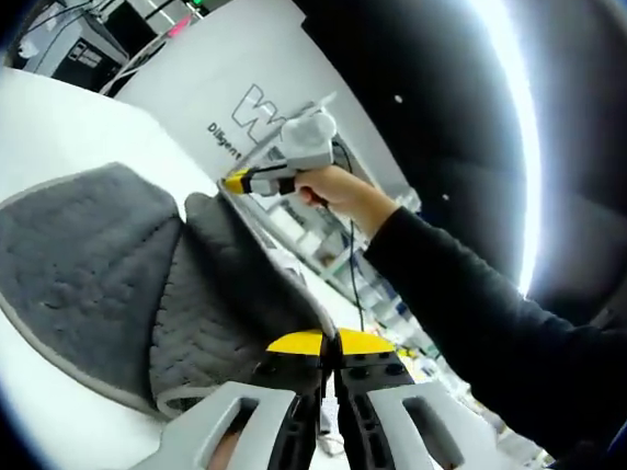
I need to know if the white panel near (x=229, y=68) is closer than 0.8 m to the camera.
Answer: No.
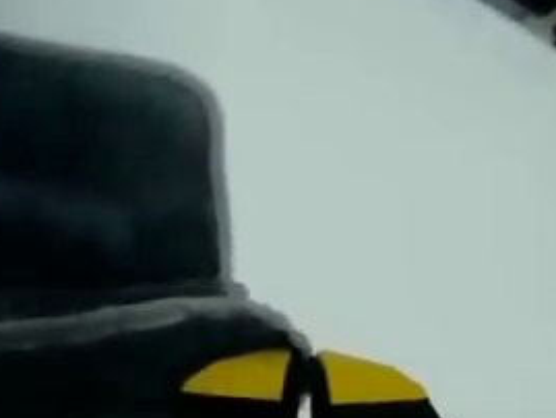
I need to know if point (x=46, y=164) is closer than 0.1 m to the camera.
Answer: No.
